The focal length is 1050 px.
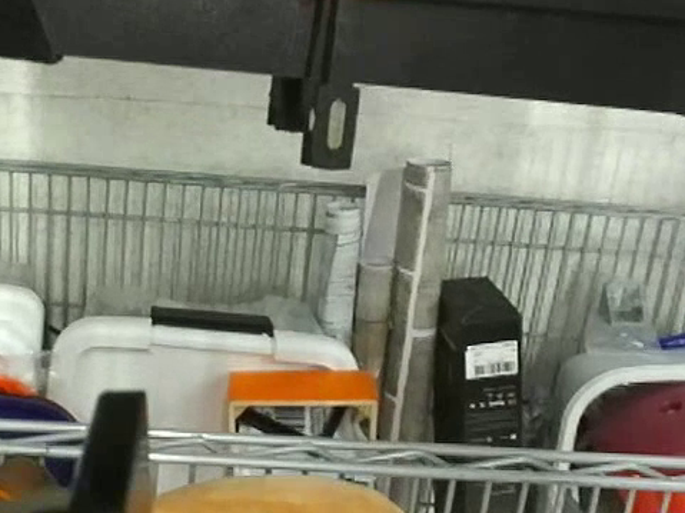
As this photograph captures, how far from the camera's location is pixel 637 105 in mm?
481

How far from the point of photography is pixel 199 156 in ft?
4.017

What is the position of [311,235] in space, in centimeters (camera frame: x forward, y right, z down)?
(116.0, -3.6, -2.3)

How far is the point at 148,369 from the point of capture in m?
0.968

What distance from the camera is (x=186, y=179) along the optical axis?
1121 mm

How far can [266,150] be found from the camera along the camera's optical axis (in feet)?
4.052

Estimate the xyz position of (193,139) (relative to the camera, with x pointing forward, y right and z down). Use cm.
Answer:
(121.8, -17.4, -13.6)

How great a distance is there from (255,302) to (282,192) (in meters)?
0.123

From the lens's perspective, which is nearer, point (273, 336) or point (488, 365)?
point (273, 336)

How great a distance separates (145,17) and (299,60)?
6.7 cm

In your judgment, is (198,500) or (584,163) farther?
(584,163)

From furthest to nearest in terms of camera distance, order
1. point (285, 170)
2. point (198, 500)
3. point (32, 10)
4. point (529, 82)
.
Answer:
point (285, 170) > point (198, 500) > point (529, 82) > point (32, 10)

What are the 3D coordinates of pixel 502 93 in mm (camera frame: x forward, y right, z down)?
(472, 69, -71)

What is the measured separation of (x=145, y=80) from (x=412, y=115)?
312 mm

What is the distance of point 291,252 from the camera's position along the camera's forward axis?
116.6 centimetres

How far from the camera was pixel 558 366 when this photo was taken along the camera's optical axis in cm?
125.6

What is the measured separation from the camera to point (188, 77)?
1198mm

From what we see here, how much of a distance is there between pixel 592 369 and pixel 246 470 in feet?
2.182

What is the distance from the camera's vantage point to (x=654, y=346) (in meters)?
1.203

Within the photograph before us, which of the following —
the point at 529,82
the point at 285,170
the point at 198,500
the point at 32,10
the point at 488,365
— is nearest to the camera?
the point at 32,10

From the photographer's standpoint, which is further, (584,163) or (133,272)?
(584,163)

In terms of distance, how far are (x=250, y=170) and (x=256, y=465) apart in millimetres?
730

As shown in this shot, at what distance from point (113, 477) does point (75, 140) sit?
3.652 ft
